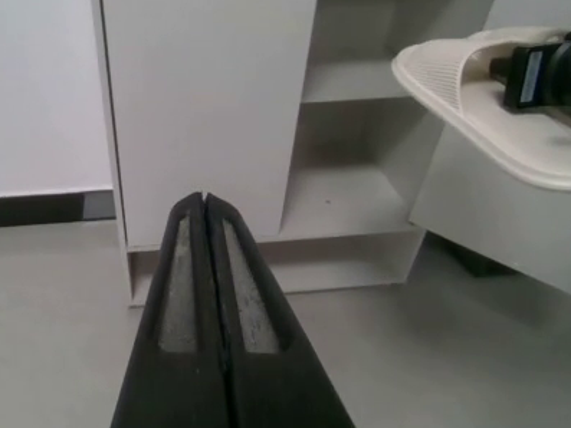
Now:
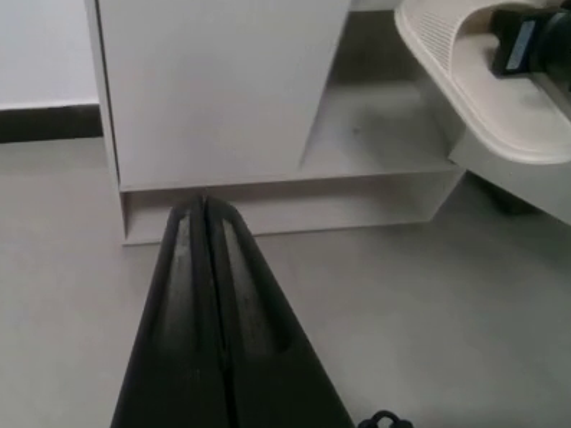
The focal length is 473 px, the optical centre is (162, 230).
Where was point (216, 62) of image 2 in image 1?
[201, 139]
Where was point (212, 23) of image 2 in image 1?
[196, 109]
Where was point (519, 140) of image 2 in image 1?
moved
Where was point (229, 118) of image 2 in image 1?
[215, 185]
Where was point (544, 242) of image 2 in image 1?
[512, 298]
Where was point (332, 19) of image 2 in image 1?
[288, 104]
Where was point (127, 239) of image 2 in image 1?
[133, 300]
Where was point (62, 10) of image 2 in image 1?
[81, 114]
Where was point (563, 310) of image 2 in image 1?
[536, 357]
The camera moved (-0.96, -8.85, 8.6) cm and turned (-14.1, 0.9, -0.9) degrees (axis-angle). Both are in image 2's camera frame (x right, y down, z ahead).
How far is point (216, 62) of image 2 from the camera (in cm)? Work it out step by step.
Same point in image 1: (201, 139)
Lens distortion: small
Without the rotation = (201, 139) rotated by (14.1, -0.9, 0.9) degrees = (199, 10)
Shift in y = 10 - 62 = -52 px
Pixels from centre = 10 - 230 = -220 px
Depth = (focal length * move down - pixels from centre * move ahead) / shift = (473 * (-8.85) - (-220) * 8.6) / (-52) = (-4186.05 - (-1892)) / (-52) = -2294.05 / (-52) = 44.1 cm
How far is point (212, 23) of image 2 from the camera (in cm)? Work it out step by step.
Same point in image 1: (196, 109)
Lens distortion: small
Without the rotation = (196, 109) rotated by (14.1, -0.9, 0.9) degrees = (195, -25)
Shift in y = -25 - 23 = -48 px
Pixels from centre = -25 - 230 = -255 px
Depth = (focal length * move down - pixels from centre * move ahead) / shift = (473 * (-8.85) - (-255) * 8.6) / (-48) = (-4186.05 - (-2193)) / (-48) = -1993.05 / (-48) = 41.5 cm
